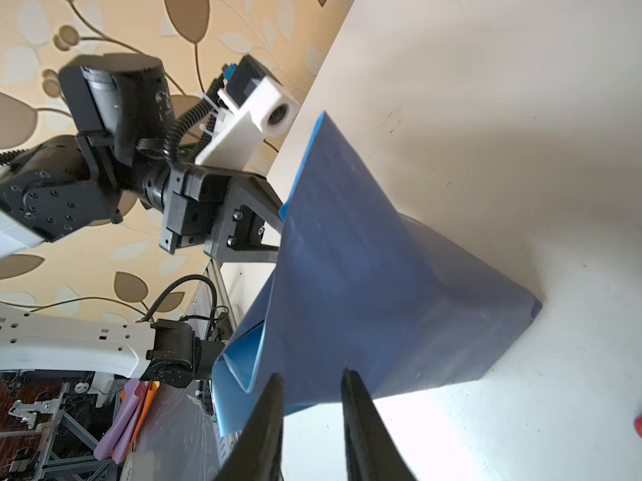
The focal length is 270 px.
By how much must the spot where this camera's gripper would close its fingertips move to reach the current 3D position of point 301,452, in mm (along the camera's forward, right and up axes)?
(238, -21, -193)

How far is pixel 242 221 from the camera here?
0.224 metres

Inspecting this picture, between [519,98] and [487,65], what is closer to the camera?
[519,98]

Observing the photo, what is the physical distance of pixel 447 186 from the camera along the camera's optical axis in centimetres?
29.7

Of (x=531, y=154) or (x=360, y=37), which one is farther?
(x=360, y=37)

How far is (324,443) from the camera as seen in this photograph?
314 mm

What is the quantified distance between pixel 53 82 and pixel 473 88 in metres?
0.694

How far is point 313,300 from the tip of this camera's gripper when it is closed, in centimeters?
3.3

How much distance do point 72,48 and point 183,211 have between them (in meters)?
0.539

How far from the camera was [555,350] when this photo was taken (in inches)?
7.89

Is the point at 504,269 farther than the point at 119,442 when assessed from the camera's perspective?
No

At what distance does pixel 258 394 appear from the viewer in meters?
0.105

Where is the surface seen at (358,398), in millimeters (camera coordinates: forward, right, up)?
(81, 11, -43)

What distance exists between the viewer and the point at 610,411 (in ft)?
0.576

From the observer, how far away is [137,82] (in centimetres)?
20.3

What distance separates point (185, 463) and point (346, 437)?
63.5 centimetres

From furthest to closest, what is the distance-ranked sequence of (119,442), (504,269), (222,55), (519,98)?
(119,442) → (222,55) → (519,98) → (504,269)

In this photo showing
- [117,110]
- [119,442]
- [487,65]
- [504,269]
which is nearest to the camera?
[117,110]

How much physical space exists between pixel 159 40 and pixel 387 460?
0.711m

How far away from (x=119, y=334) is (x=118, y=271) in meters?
0.360

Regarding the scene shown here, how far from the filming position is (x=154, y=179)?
9.41 inches

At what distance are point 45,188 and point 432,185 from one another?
36.7 centimetres

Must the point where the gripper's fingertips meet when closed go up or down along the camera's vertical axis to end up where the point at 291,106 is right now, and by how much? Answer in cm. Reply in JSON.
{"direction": "up", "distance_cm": 14.6}

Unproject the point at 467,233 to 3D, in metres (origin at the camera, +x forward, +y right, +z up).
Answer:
(0.267, 0.140, 0.006)

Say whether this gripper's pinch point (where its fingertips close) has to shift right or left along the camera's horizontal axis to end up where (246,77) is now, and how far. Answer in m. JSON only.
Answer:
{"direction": "left", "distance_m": 0.054}

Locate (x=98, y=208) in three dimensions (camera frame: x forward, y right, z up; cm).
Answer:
(23.7, -20.4, 2.8)

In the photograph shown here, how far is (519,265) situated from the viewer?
23.0 cm
